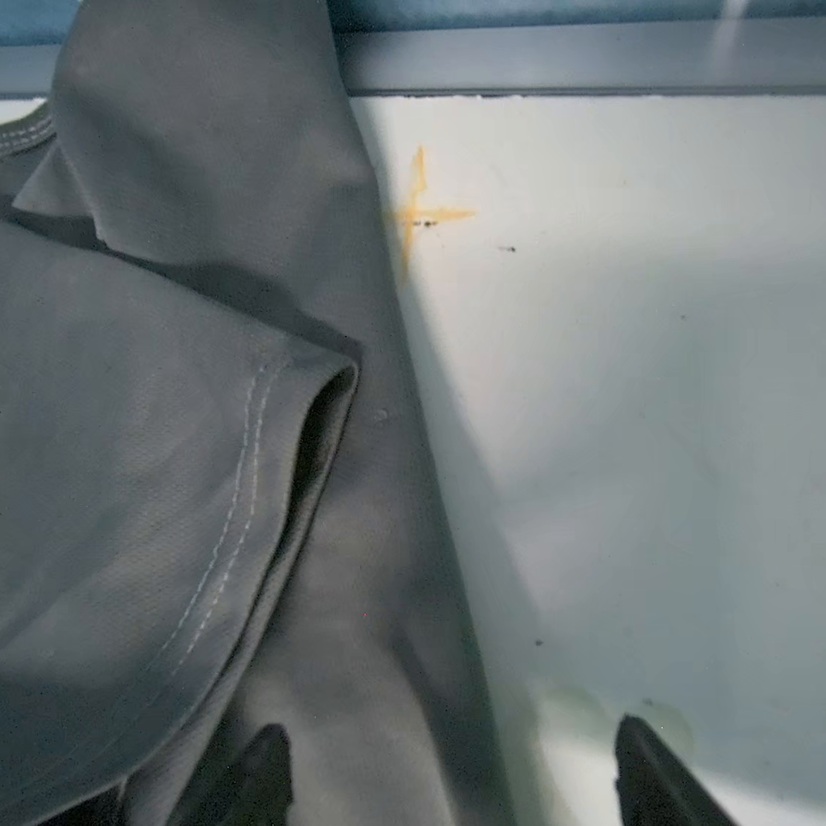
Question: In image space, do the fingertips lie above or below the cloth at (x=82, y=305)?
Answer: Below

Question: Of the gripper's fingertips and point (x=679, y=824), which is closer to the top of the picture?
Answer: The gripper's fingertips

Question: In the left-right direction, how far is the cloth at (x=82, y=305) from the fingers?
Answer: Left by 4.2 inches

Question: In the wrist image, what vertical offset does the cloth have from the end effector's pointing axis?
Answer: Up by 2.3 inches

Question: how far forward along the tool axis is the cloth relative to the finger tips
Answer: 3.6 inches

